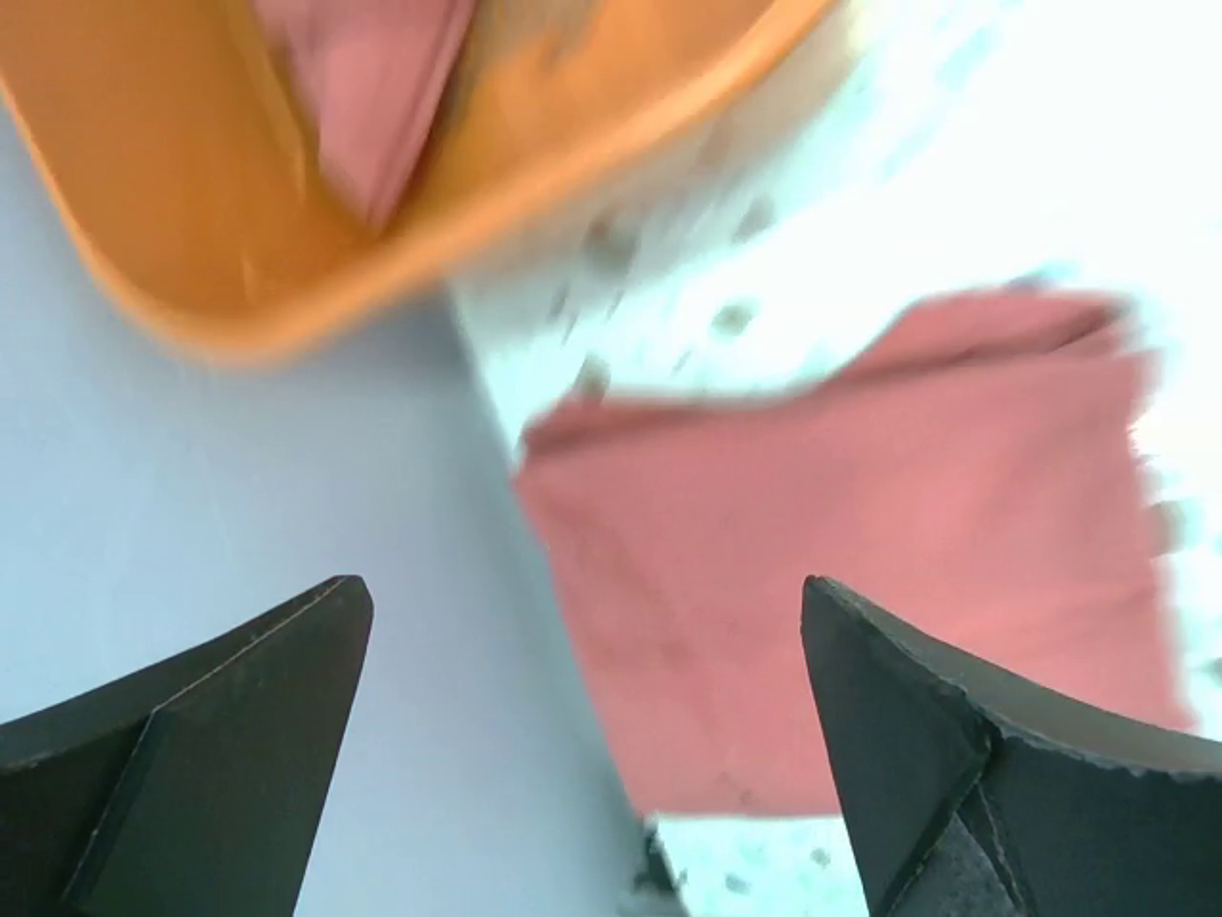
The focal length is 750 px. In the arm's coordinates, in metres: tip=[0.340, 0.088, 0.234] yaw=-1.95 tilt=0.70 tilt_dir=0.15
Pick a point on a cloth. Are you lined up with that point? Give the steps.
Cloth: pixel (957, 478)
Spot straight below the gripper: (787, 410)
Error right in the image ≈ 0.076 m
Error up in the image ≈ -0.026 m
Image right, in the arm's axes = (cos(yaw), sin(yaw)) = (cos(-1.95), sin(-1.95)) = (-0.370, -0.929)
Image up, in the arm's axes = (-sin(yaw), cos(yaw)) = (0.929, -0.370)
Move = error right × image right + error up × image up = 0.076 × (-0.370, -0.929) + (-0.026) × (0.929, -0.370) = (-0.052, -0.061) m
Goal = tip + move = (0.340, 0.088) + (-0.052, -0.061) = (0.288, 0.027) m
Distance to move = √((-0.052)² + (-0.061)²) = 0.080 m
Lined up (within 0.02 m)? 0.080 ≥ 0.02, so no
